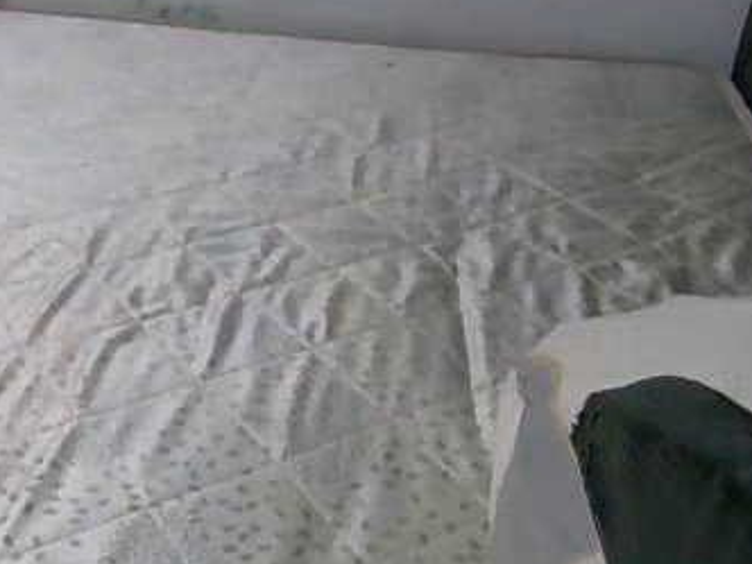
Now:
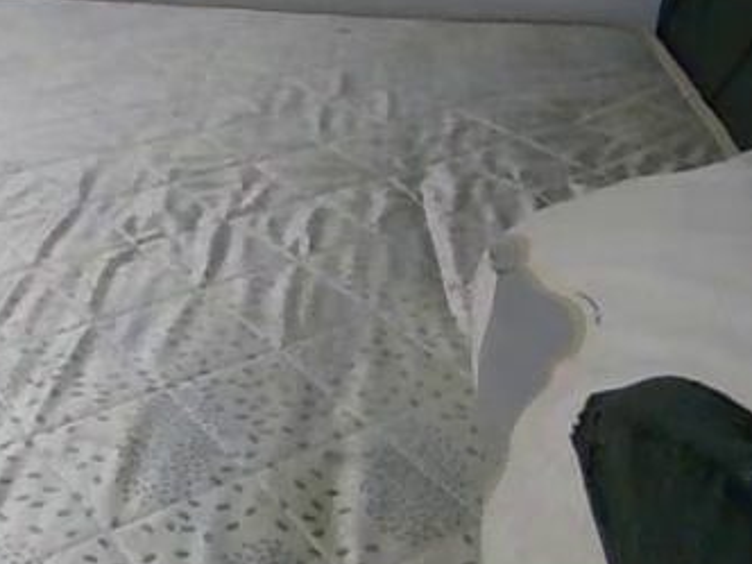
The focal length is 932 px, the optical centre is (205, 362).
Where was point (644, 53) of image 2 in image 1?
[716, 100]
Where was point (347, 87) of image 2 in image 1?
[386, 132]
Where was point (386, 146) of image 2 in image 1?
[422, 207]
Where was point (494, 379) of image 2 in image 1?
[508, 541]
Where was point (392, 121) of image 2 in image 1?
[432, 176]
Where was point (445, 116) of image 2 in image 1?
[489, 172]
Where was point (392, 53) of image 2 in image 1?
[440, 92]
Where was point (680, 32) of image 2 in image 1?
out of view
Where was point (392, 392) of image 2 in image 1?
[400, 524]
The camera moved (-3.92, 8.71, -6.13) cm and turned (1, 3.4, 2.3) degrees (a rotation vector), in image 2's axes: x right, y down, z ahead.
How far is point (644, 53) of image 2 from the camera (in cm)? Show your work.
Match in image 1: (716, 100)
Lens distortion: small
Corrected for the turn = (716, 100) rotated by (-1, -3.4, -2.3) degrees = (634, 106)
Shift in y = 106 − 53 = 53 px
Pixels from centre = 106 − 362 = -256 px
Depth = (focal length × move down − pixels from centre × move ahead) / shift = (932 × 8.71 − (-256) × (-6.13)) / 53 = (8117.72 − 1569.28) / 53 = 6548.44 / 53 = 123.6 cm
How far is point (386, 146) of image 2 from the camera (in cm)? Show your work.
Match in image 1: (422, 207)
Lens distortion: small
Corrected for the turn = (422, 207) rotated by (-1, -3.4, -2.3) degrees = (358, 218)
Shift in y = 218 − 146 = 72 px
Pixels from centre = 218 − 362 = -144 px
Depth = (focal length × move down − pixels from centre × move ahead) / shift = (932 × 8.71 − (-144) × (-6.13)) / 72 = (8117.72 − 882.72) / 72 = 7235 / 72 = 100.5 cm
